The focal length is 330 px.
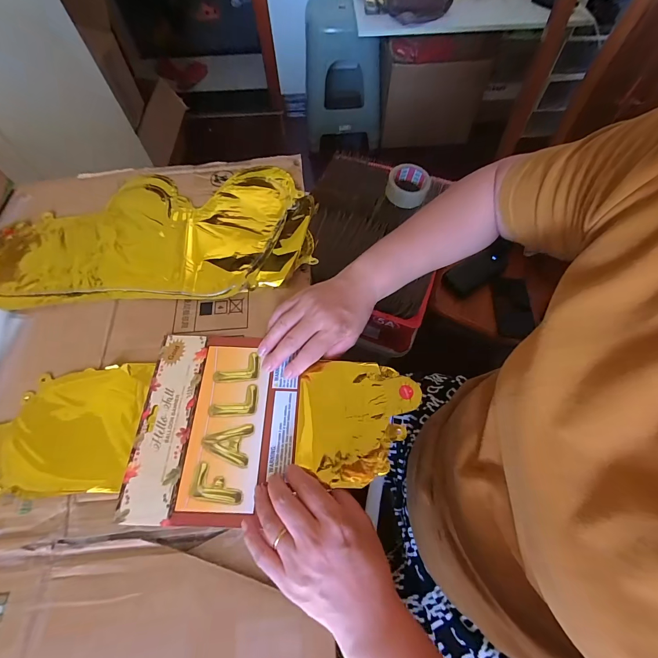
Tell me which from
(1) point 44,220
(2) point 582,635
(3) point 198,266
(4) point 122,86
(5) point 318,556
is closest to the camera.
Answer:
(2) point 582,635

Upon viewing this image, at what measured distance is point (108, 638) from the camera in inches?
10.50

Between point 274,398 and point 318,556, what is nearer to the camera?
point 318,556

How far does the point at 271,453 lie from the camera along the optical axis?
1.091 feet

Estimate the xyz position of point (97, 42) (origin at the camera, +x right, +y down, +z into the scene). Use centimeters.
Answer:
(-75.0, -92.9, 106.2)

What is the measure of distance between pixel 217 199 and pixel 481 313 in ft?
2.05

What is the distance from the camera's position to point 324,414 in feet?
1.18

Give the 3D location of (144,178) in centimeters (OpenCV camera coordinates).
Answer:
(-29.2, -23.8, 51.8)

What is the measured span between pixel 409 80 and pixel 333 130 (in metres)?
0.45

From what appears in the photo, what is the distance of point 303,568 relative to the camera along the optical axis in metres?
0.25

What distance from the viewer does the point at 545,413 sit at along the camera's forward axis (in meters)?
0.23

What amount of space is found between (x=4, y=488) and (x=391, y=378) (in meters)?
0.40

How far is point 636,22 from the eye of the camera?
67.6 cm

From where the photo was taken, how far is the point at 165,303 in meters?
0.41

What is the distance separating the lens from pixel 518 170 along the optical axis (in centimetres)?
33.0

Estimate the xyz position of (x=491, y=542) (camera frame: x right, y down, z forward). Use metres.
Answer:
(0.150, 0.197, 0.302)

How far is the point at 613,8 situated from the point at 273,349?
2.46 m

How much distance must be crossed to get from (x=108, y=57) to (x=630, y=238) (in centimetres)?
153.6

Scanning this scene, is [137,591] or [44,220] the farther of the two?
[44,220]

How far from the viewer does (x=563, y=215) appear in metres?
0.28

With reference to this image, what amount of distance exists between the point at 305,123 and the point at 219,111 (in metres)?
0.84

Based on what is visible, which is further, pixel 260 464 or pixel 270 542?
pixel 260 464

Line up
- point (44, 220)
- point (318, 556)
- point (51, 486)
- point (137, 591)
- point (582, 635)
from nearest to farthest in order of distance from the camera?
point (582, 635) < point (318, 556) < point (137, 591) < point (51, 486) < point (44, 220)
